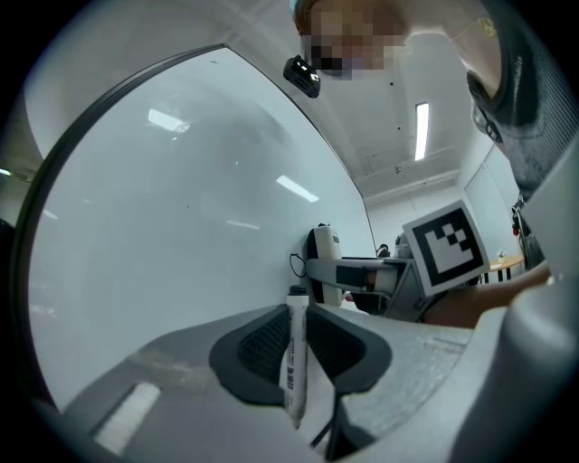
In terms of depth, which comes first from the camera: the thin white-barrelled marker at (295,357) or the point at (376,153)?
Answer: The thin white-barrelled marker at (295,357) is in front.
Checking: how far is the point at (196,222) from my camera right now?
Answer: The depth is 9.6 centimetres.
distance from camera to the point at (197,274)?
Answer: The depth is 8.7 centimetres.
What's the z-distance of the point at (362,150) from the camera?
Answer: Maybe 258.6 centimetres.
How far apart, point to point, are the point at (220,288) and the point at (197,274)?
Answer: Roughly 2.1 centimetres in a straight line.
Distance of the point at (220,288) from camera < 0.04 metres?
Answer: No.
